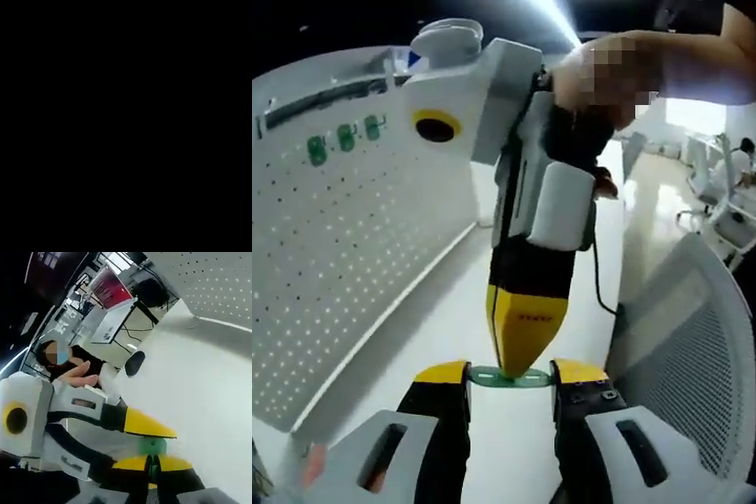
Operator: How far is the surface at (203, 338) located from the plate at (154, 445)? Reply in plain English.
Robot: Between the surface at (203, 338) and the plate at (154, 445), the distance is 35.5 centimetres.
Operator: How far is the surface at (127, 398) located from the surface at (190, 288)? Reply in plain English.
Robot: Between the surface at (127, 398) and the surface at (190, 288), the distance is 39.5 centimetres.
Operator: How far is the surface at (229, 327) located from the surface at (104, 461)? Reply in plain English.
Robot: Between the surface at (229, 327) and the surface at (104, 461), the distance is 41.3 centimetres.
